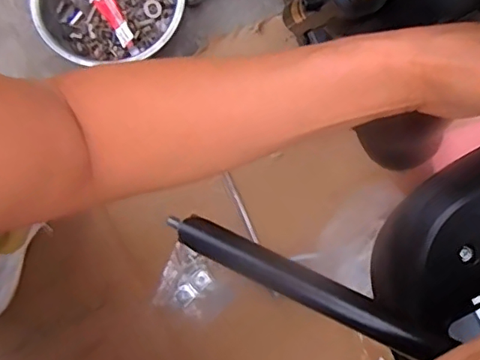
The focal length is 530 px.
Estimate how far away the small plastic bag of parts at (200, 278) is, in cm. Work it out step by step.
Edges: (163, 268), (231, 300)
Physical size ≈ 9.4 cm
Apparent size = √((231 − 163)² + (300 − 268)²) = 75 px
Depth = focal length × physical size ÷ apparent size = 530 × 9.4 ÷ 75 = 66.4 cm
